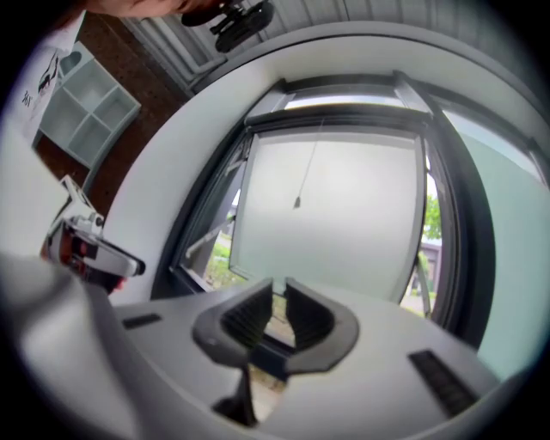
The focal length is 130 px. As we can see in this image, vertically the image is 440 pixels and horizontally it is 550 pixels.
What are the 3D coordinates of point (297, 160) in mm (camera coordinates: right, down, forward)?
(91, -265, 575)

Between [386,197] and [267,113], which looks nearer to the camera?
[386,197]

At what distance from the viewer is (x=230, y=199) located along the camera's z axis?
0.68m

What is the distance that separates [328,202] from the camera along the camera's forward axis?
506 mm

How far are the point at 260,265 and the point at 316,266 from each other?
278mm

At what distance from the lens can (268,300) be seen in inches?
3.79

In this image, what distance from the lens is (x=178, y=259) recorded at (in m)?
0.41

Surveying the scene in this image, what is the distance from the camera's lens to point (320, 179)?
52.5 cm

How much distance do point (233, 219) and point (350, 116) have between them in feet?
2.31

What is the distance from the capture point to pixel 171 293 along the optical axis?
41.6 centimetres

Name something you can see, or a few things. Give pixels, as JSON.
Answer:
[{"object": "weight", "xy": [296, 204]}]

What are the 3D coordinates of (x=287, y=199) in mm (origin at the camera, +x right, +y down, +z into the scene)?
(42, -77, 585)

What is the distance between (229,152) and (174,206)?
1.117 feet

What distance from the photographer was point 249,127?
58.7 cm

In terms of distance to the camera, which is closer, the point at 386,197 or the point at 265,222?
the point at 386,197

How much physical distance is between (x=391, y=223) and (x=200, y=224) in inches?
30.10

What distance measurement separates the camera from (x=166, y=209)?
1.361 ft

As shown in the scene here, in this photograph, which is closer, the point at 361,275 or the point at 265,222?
the point at 361,275
